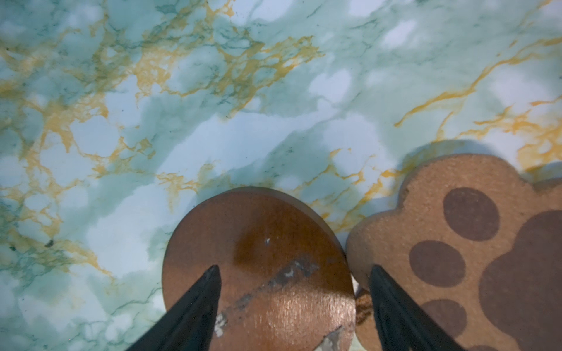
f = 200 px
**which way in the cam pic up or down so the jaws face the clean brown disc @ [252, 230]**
up

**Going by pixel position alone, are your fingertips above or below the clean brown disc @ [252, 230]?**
below

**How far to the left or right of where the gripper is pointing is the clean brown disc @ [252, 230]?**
left: 0.8 in

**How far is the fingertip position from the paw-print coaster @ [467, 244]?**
about 3.3 in

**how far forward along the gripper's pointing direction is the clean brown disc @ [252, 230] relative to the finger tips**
about 0.6 in

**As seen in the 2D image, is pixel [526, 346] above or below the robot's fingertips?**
below

